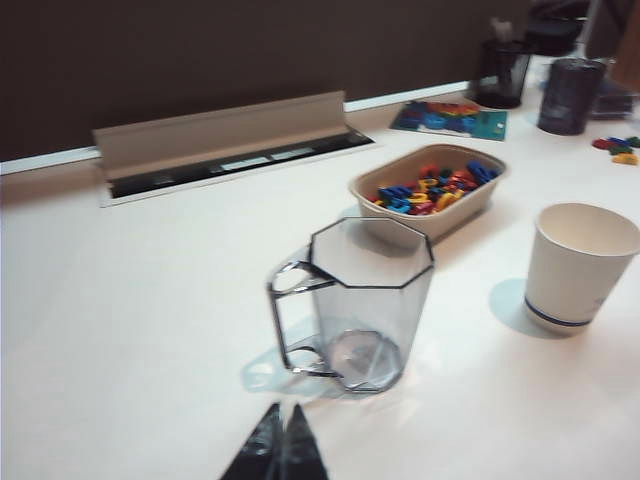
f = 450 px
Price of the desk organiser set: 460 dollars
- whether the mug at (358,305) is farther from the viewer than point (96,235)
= no
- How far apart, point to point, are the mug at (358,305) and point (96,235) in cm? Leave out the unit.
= 34.7
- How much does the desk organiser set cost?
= 460 dollars
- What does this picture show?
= It shows a white tabletop seen from a gripper's camera, with drinkware, a tub of bright little pieces and some dark holders in the background.
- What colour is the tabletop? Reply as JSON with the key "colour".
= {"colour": "white"}
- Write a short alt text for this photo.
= A clear mug, a paper cup and a container of small colourful pieces sit on a white table.
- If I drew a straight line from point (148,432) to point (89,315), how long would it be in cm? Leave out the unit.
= 13.8
